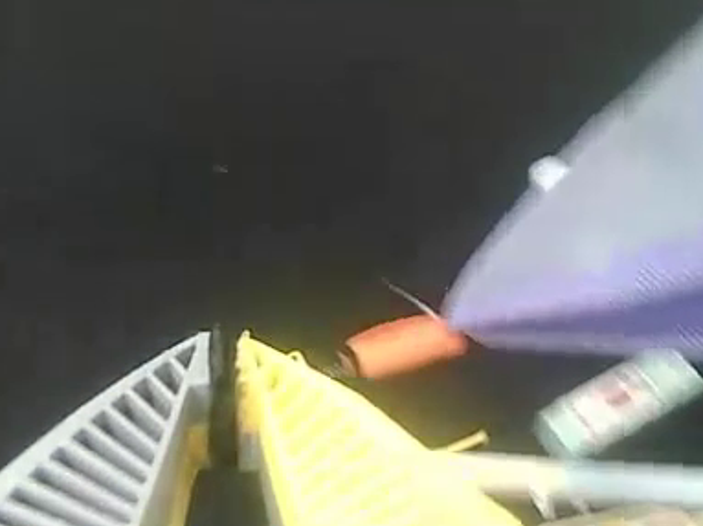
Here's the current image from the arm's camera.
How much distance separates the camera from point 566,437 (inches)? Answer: Around 12.1 in.
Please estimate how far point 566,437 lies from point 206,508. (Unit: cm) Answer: Around 12.9 cm.
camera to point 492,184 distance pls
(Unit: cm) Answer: Around 38.2 cm.
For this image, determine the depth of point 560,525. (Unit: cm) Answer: Around 27.8 cm.
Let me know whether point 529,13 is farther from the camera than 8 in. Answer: Yes.
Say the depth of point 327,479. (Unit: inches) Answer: Around 4.1 in.
